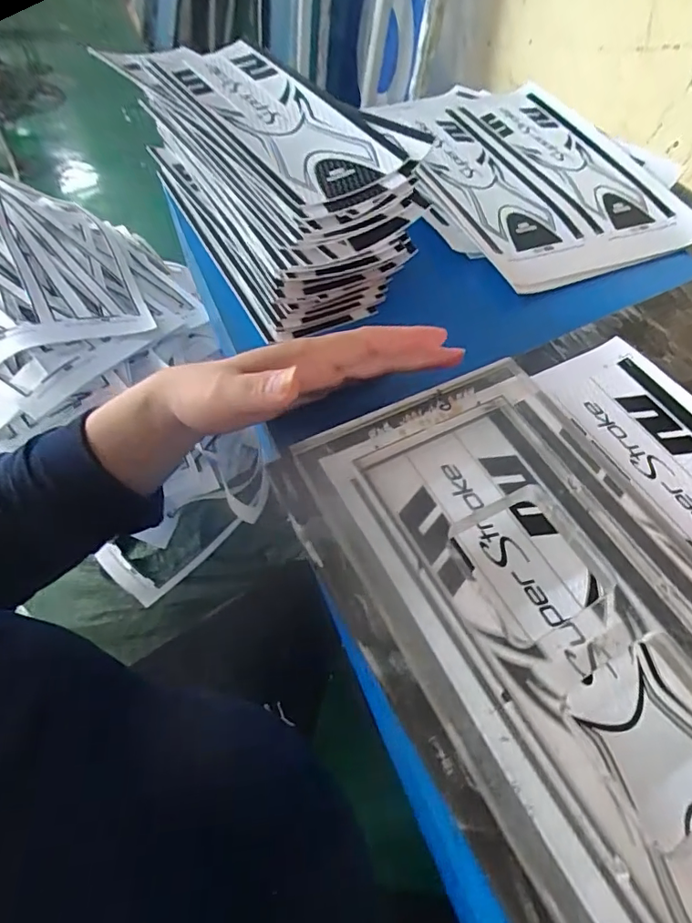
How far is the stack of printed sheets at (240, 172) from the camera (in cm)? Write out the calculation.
Edges: (92, 51), (381, 304)
Real size ≈ 32.3 cm
Size in the image = √((381 − 92)² + (304 − 51)²) = 384 px
Focal length ≈ 520 px
Depth = focal length × real size ÷ size in the image = 520 × 32.3 ÷ 384 = 43.7 cm
